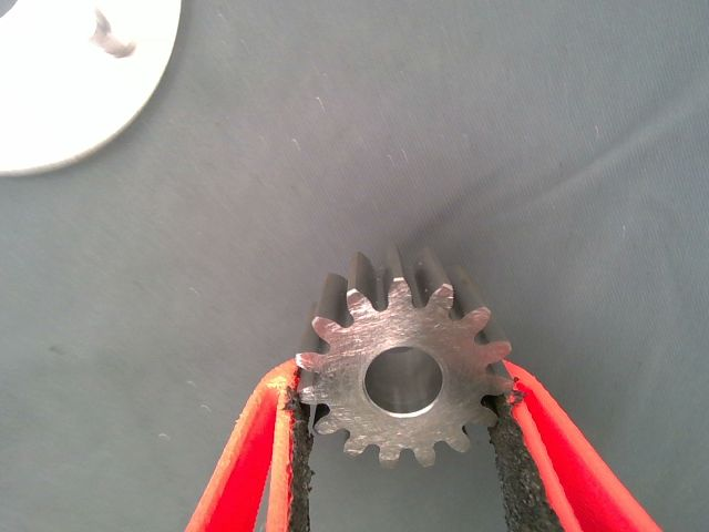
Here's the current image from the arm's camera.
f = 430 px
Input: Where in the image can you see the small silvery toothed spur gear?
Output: (400, 371)
